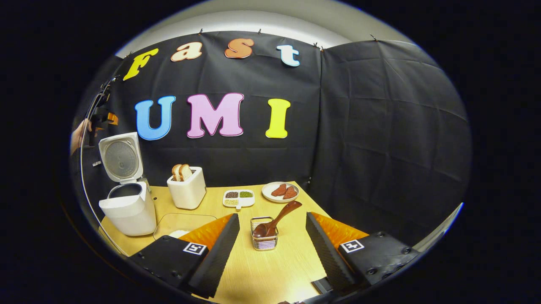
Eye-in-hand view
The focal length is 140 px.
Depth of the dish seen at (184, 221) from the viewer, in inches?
16.4
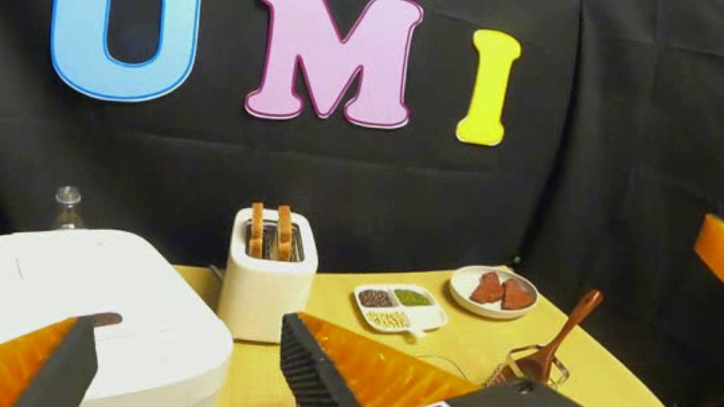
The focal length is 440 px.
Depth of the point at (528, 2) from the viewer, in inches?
36.4
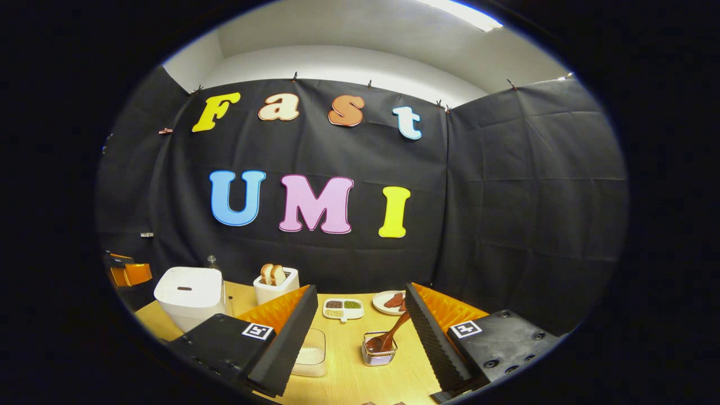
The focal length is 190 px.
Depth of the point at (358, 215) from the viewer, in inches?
36.9
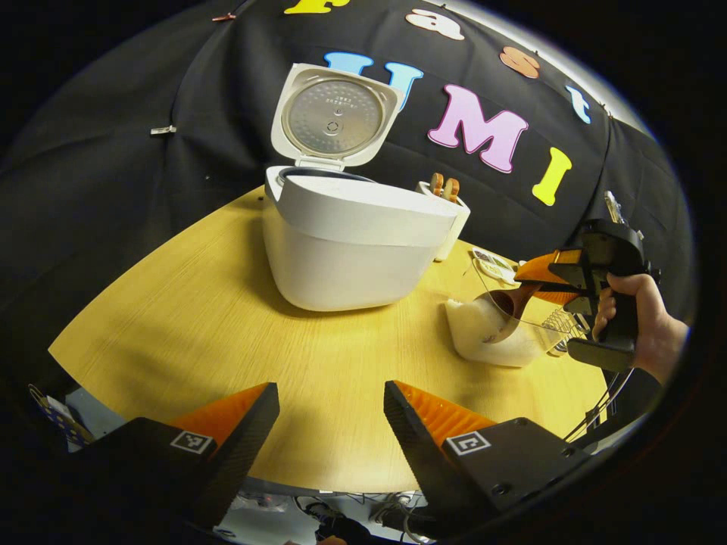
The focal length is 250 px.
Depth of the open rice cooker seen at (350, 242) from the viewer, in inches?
9.5
